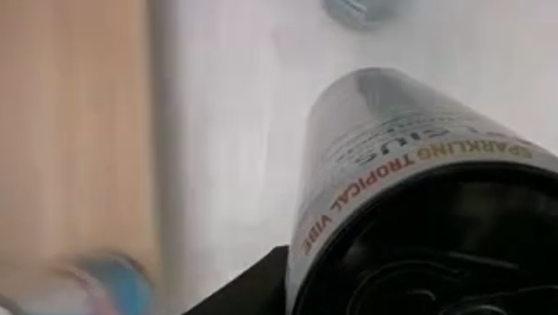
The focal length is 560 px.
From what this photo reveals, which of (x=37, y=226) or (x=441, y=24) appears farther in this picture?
(x=441, y=24)

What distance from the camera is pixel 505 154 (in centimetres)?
7.4

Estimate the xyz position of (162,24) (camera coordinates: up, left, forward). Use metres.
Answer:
(0.079, 0.067, 0.355)

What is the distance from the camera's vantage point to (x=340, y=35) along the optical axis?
0.351 meters

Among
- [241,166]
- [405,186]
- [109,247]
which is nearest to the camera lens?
[405,186]

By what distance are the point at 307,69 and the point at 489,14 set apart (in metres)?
0.126

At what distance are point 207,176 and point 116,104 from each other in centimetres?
6.9

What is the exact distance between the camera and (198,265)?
341 mm

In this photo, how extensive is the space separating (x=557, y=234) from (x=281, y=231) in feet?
0.891

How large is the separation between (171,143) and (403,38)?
157 mm

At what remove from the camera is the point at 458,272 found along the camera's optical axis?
76 mm

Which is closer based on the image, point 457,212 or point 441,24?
point 457,212

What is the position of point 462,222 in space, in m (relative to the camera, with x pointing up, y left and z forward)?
(-0.009, -0.026, 0.075)

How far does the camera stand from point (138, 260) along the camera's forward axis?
0.296 metres

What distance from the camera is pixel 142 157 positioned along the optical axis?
0.991ft

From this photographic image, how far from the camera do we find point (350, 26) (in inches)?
13.84

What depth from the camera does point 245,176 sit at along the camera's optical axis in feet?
1.132

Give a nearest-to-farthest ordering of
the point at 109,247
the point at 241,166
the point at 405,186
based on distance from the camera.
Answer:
the point at 405,186, the point at 109,247, the point at 241,166

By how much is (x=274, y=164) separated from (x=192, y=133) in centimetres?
5.2

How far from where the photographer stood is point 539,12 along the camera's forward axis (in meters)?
0.350

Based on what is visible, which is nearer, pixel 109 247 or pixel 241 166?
pixel 109 247

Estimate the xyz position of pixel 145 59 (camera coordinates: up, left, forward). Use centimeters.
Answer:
(5.1, 6.7, 30.8)

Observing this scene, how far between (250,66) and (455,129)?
274 millimetres
